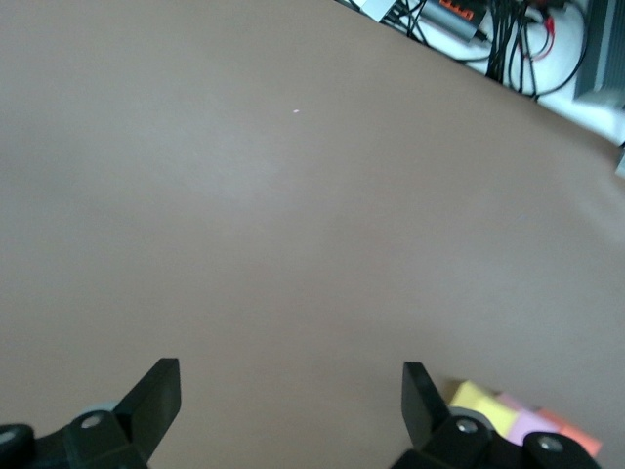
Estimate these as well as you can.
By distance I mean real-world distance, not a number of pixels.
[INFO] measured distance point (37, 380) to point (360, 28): 31.3 in
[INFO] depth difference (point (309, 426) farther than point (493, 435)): 20.3 in
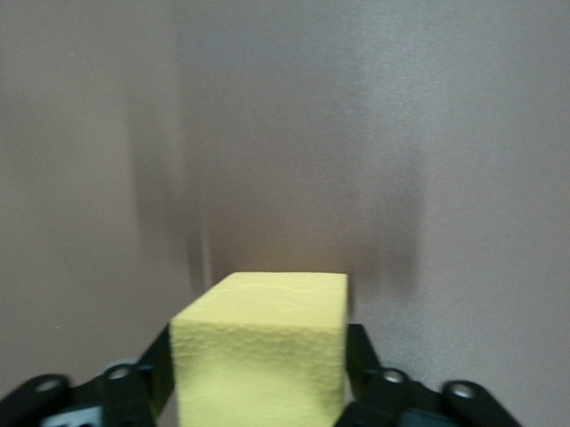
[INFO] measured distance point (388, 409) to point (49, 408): 3.7 in
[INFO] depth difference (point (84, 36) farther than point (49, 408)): 3.5 in
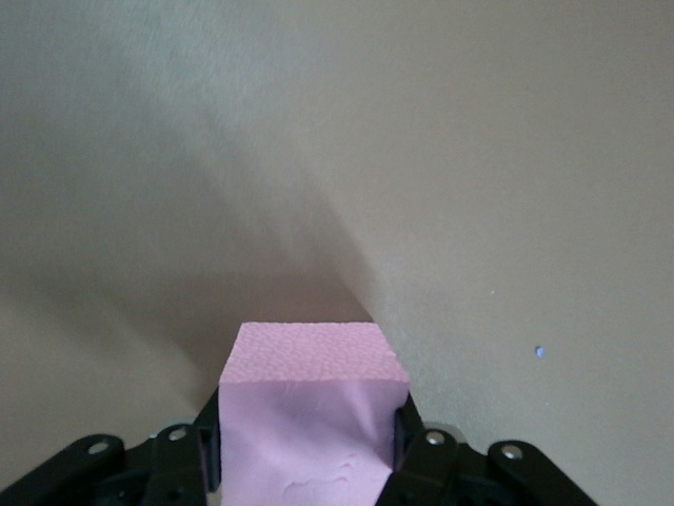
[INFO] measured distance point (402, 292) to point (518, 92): 4.1 in
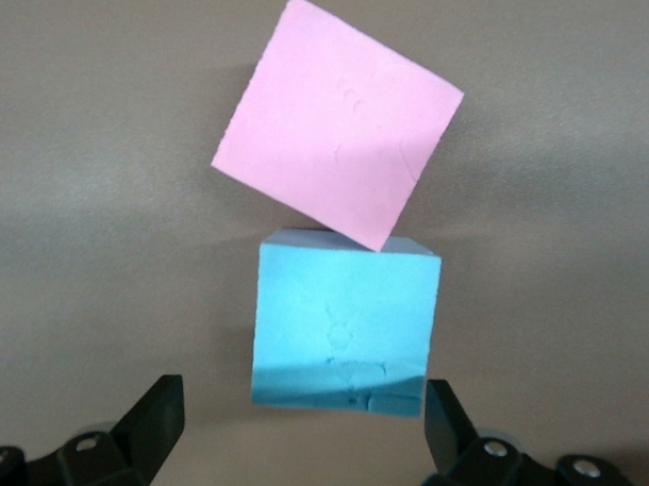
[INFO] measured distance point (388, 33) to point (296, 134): 3.5 in
